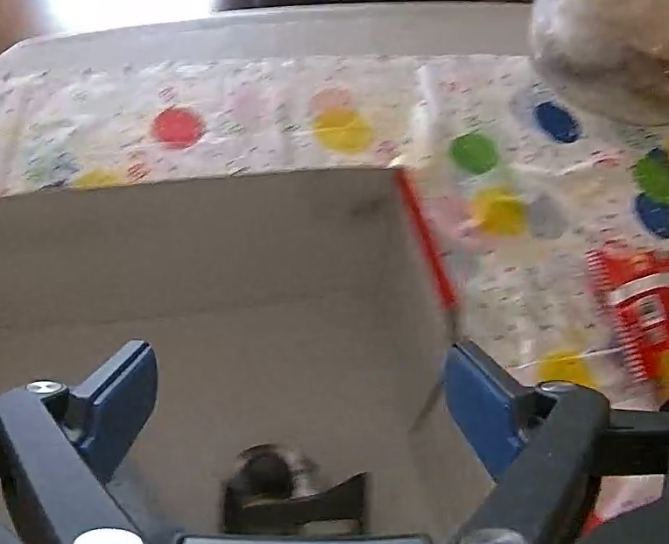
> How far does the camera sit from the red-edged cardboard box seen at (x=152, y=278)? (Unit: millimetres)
About 359 millimetres.
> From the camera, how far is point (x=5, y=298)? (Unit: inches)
13.5 inches from the camera.
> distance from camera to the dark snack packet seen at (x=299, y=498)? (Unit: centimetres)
It's roughly 30.2 centimetres from the lens.
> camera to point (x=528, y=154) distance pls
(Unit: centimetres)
Maybe 51.2 centimetres.
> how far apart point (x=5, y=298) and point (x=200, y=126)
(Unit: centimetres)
Looks like 21.9 centimetres.
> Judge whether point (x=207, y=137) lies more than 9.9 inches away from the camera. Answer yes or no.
yes
